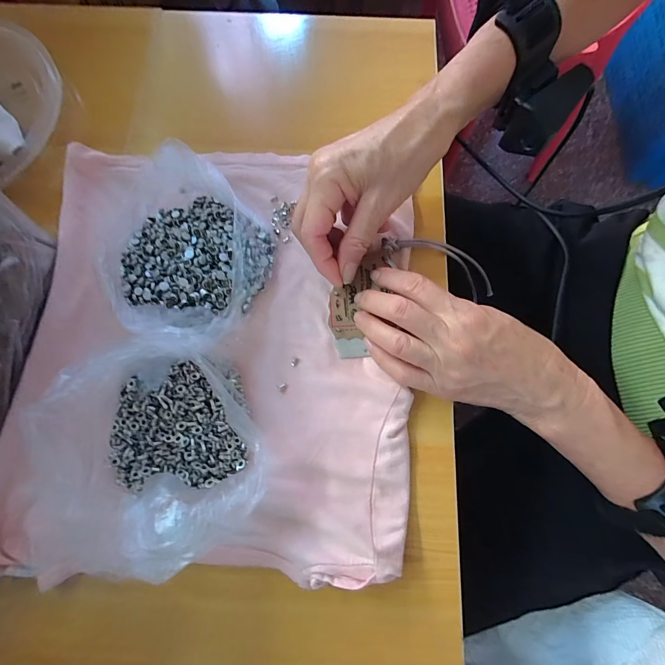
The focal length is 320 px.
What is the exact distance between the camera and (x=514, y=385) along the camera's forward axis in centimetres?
21.1

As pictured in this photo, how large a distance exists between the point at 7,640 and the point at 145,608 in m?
0.082

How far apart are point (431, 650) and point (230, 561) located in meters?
0.140

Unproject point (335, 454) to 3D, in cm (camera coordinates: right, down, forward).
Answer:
(0.2, 8.5, 22.6)

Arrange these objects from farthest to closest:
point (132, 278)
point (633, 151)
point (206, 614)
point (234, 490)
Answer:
point (633, 151)
point (132, 278)
point (206, 614)
point (234, 490)

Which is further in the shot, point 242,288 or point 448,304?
point 242,288

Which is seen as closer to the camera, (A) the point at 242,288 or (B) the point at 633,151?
(A) the point at 242,288

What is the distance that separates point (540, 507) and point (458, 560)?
21.3cm

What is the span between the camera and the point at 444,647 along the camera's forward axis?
0.204 m

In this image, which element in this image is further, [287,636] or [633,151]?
[633,151]

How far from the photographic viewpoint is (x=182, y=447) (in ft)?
0.718

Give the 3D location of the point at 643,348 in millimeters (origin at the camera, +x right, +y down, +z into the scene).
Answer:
(273, 14, 283)

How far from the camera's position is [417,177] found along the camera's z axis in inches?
8.40

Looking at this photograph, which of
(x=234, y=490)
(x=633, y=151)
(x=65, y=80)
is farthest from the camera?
(x=633, y=151)

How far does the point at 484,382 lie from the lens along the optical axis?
0.209 m

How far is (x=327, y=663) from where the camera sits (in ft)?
0.662

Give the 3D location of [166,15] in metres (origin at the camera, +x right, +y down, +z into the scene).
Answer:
(-0.177, -0.339, 0.344)

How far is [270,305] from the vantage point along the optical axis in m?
0.257

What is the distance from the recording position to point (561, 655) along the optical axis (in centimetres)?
32.9

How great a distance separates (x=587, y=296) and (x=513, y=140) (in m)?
0.196

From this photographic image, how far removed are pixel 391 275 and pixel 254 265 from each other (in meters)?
0.109

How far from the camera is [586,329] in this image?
0.318m
